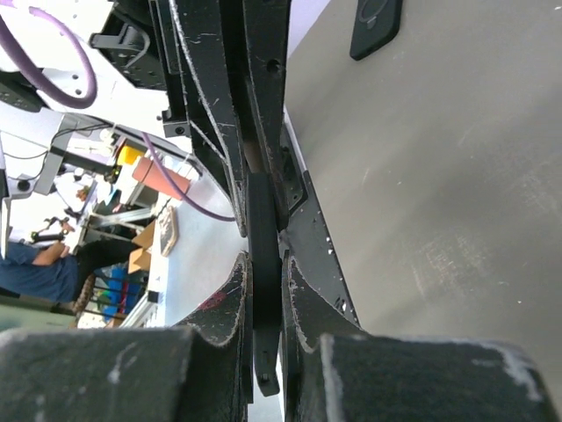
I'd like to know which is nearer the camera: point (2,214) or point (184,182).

point (2,214)

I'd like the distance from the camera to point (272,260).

129 mm

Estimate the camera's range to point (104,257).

2779 mm

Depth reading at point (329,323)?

77 mm

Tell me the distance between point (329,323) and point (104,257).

3080 mm

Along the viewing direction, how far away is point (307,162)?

496 mm

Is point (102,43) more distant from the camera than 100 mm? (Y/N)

Y

